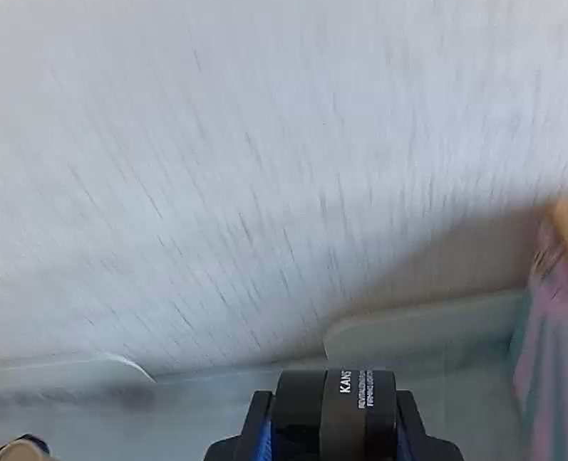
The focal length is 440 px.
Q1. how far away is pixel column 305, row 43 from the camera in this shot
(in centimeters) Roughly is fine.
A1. 15 centimeters

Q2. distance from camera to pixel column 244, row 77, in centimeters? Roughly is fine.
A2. 16 centimeters

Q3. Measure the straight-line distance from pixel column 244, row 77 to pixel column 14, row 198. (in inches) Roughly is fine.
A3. 5 inches

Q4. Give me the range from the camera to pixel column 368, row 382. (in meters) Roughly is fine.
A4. 0.11 meters

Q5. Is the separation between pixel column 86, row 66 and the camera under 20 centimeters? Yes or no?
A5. yes

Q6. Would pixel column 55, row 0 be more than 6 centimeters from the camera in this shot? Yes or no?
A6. yes

